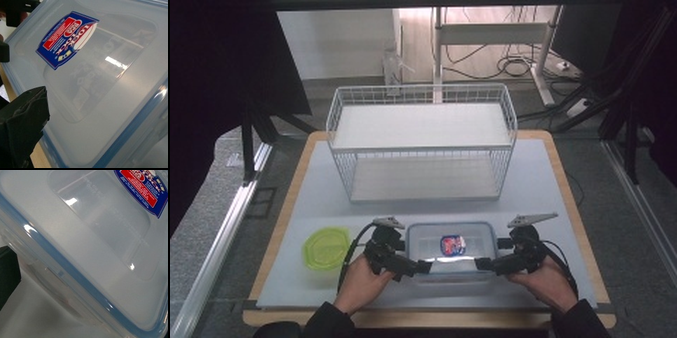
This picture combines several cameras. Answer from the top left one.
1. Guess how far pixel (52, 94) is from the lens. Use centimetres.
~11.3 centimetres
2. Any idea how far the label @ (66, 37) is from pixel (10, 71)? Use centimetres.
~6.9 centimetres
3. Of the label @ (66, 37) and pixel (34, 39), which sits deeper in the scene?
Pixel (34, 39)
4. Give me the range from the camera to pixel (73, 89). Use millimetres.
~105 millimetres
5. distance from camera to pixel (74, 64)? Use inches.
~4.5 inches
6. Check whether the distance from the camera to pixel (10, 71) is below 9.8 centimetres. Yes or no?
No
